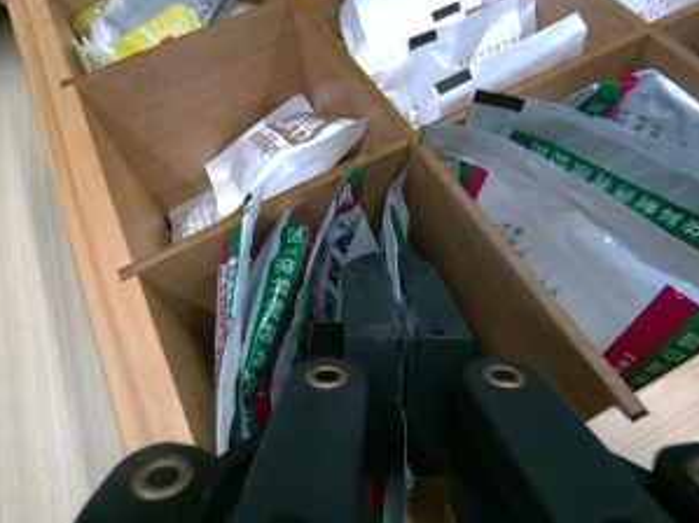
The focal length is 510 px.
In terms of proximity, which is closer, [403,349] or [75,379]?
[403,349]

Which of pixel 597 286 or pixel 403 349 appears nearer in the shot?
pixel 403 349

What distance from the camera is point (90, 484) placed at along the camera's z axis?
0.510 feet

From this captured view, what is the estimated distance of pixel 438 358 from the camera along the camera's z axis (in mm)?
79

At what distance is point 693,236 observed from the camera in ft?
0.351

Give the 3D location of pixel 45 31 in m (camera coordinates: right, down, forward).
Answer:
(-0.093, -0.070, 0.152)

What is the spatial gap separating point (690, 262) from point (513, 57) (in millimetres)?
65

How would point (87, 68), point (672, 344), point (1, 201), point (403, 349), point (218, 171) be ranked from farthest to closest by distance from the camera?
point (1, 201) → point (218, 171) → point (87, 68) → point (672, 344) → point (403, 349)

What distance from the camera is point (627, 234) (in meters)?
0.103

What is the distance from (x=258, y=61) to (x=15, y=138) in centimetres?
15.0

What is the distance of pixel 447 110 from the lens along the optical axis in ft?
0.405

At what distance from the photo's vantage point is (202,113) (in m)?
0.166

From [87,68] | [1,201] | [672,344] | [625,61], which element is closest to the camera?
[672,344]

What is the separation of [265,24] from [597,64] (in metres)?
0.094

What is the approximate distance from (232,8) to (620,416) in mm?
166

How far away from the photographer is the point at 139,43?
168 millimetres

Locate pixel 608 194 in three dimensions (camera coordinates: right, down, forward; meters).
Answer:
(0.056, -0.014, 0.111)

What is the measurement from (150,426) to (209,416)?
0.019 meters

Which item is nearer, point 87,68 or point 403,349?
point 403,349

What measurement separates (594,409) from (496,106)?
6.3 centimetres

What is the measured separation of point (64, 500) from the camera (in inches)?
6.04

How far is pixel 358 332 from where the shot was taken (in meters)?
0.079

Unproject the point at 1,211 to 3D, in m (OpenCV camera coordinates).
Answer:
(-0.150, -0.022, 0.214)
